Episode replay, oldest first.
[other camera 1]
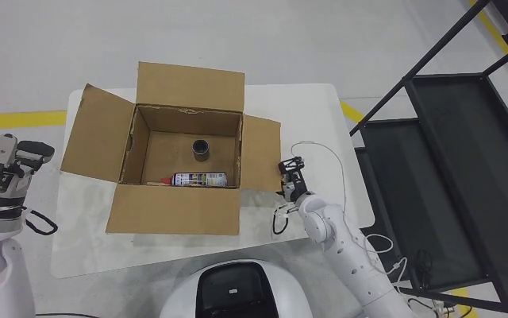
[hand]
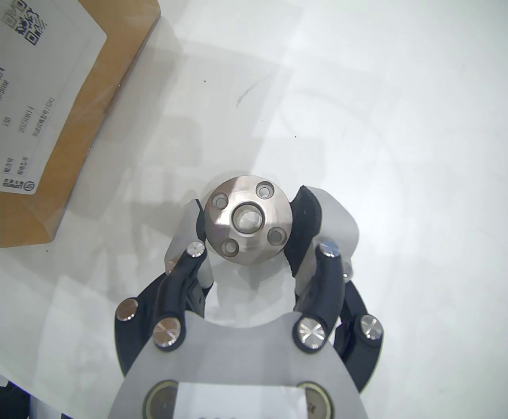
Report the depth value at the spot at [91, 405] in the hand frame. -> approx. 42.4cm
